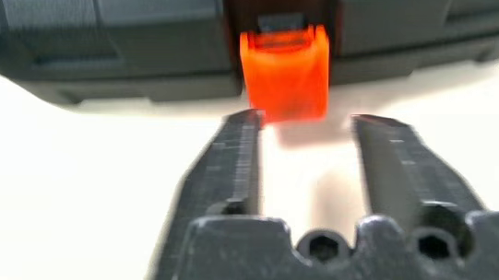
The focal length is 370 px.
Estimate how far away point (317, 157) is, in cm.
14.4
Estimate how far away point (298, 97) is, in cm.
12.4
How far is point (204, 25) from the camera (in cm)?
10.8
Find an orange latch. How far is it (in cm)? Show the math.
Position in the image: (284, 63)
Edges: (244, 77), (328, 71)
Apparent size = √((328 − 244)² + (77 − 71)²) = 84 px
True size ≈ 2.7 cm
Distance = focal length × true size / apparent size = 370 × 2.7 / 84 = 11.9 cm
